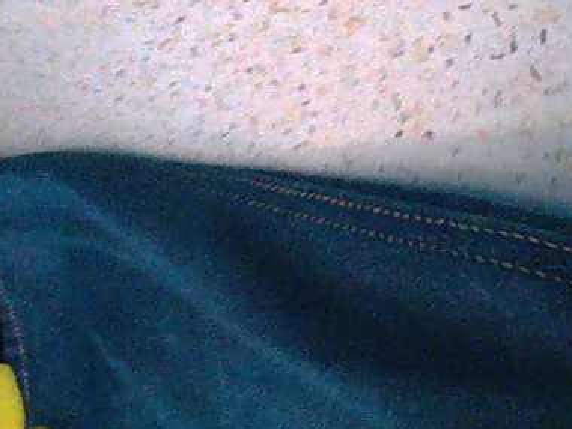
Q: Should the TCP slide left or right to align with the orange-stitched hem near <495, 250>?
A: right
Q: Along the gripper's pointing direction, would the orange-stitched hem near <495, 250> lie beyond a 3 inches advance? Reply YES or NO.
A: NO
